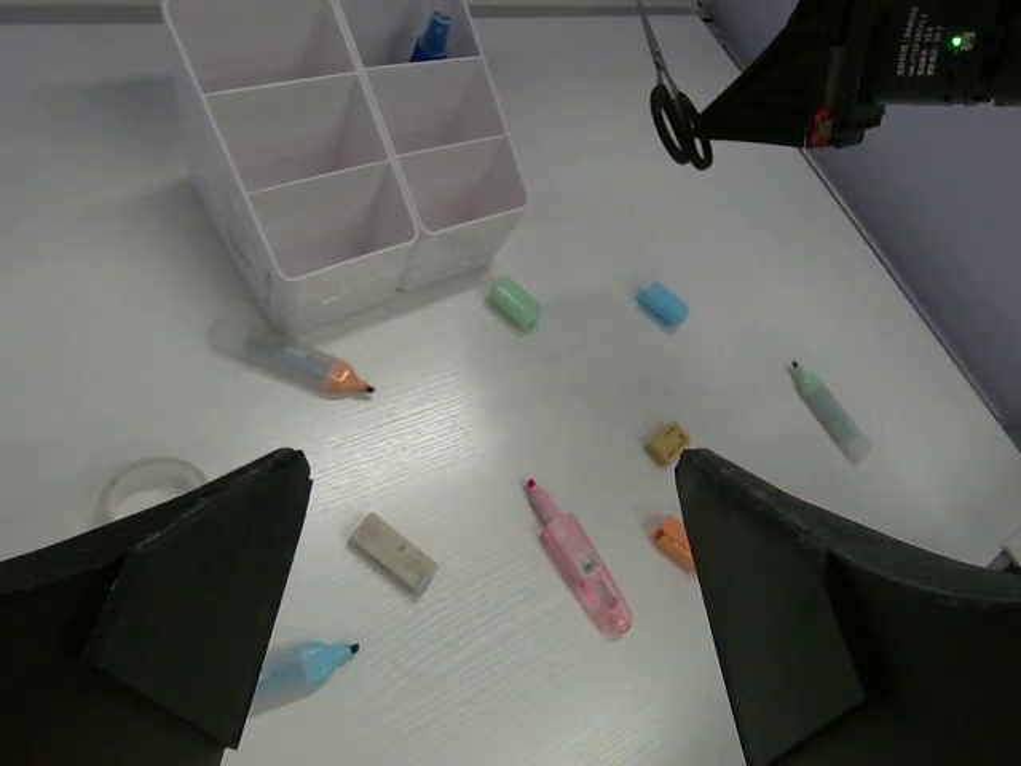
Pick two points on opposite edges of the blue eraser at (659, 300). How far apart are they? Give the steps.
Actual size ≈ 4.2 cm
Endpoints: (646, 289), (683, 321)
Apparent size = √((683 - 646)² + (321 - 289)²) = 49 px
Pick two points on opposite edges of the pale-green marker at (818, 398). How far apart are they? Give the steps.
Actual size ≈ 10.4 cm
Endpoints: (792, 365), (864, 457)
Apparent size = √((864 - 792)² + (457 - 365)²) = 117 px
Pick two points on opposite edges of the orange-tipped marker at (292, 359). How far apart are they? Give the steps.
Actual size ≈ 10.6 cm
Endpoints: (213, 327), (370, 392)
Apparent size = √((370 - 213)² + (392 - 327)²) = 170 px
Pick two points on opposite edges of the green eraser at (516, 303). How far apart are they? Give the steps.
Actual size ≈ 4.1 cm
Endpoints: (495, 285), (536, 320)
Apparent size = √((536 - 495)² + (320 - 285)²) = 54 px
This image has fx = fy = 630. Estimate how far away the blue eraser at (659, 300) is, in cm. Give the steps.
Depth = focal length × actual size / apparent size = 630 × 4.2 / 49 = 54.0 cm
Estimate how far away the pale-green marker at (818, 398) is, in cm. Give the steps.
Depth = focal length × actual size / apparent size = 630 × 10.4 / 117 = 56.0 cm
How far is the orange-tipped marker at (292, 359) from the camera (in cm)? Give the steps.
Depth = focal length × actual size / apparent size = 630 × 10.6 / 170 = 39.3 cm
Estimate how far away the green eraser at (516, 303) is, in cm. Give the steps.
Depth = focal length × actual size / apparent size = 630 × 4.1 / 54 = 47.8 cm
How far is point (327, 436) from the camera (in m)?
0.392
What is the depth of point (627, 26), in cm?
72.3
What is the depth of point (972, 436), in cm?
63.4
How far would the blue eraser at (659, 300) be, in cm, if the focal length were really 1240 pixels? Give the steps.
Depth = focal length × actual size / apparent size = 1240 × 4.2 / 49 = 106.3 cm
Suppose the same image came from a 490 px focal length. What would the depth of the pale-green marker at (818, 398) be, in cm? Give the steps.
Depth = focal length × actual size / apparent size = 490 × 10.4 / 117 = 43.6 cm
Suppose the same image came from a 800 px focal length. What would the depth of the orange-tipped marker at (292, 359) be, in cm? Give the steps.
Depth = focal length × actual size / apparent size = 800 × 10.6 / 170 = 49.9 cm
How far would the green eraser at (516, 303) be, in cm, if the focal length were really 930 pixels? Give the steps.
Depth = focal length × actual size / apparent size = 930 × 4.1 / 54 = 70.6 cm
